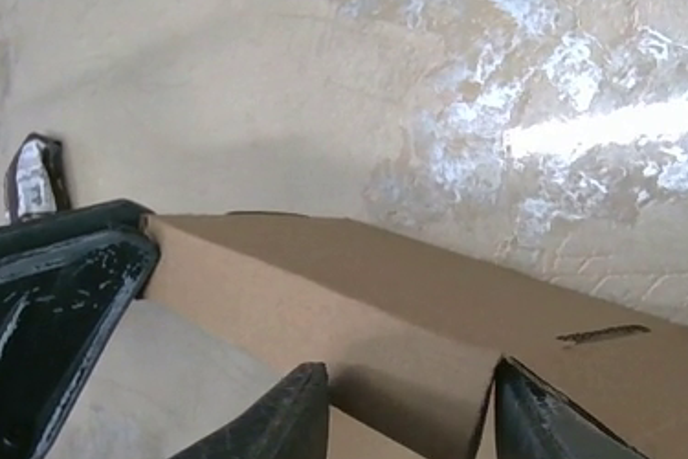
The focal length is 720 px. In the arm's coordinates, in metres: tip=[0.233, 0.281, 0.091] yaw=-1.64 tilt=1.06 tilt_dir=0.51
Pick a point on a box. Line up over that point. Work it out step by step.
Box: at (410, 322)
Going straight down, the gripper lands at: (407, 378)
Gap right in the picture ≈ 0.004 m
Gap up in the picture ≈ 0.012 m
Picture right, in the arm's axes = (cos(yaw), sin(yaw)) = (cos(-1.64), sin(-1.64)) = (-0.069, -0.998)
Picture up, in the arm's axes = (-sin(yaw), cos(yaw)) = (0.998, -0.069)
Move = gap right × picture right + gap up × picture up = 0.004 × (-0.069, -0.998) + 0.012 × (0.998, -0.069) = (0.012, -0.005) m
New position = tip + move = (0.233, 0.281) + (0.012, -0.005) = (0.245, 0.276) m
Length of the move = √(0.012² + (-0.005)²) = 0.013 m
Lined up before moving (within 0.02 m)? 0.013 < 0.02, so yes
